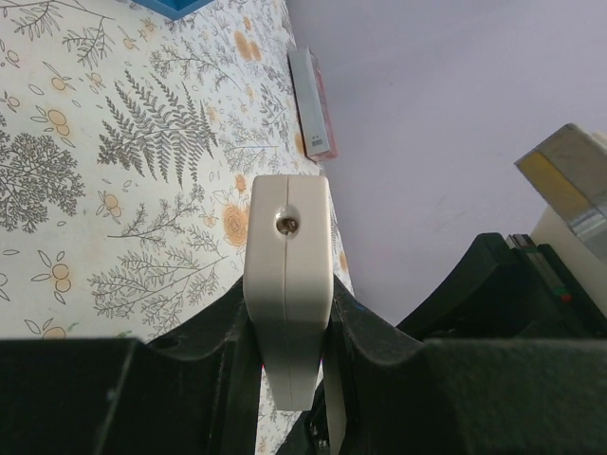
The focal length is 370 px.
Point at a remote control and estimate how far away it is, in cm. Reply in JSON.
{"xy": [288, 256], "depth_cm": 8.5}
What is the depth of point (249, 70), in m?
0.500
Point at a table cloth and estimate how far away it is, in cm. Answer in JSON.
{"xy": [142, 142], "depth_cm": 29.1}
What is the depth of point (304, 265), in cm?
8.4
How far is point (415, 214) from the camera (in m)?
0.723
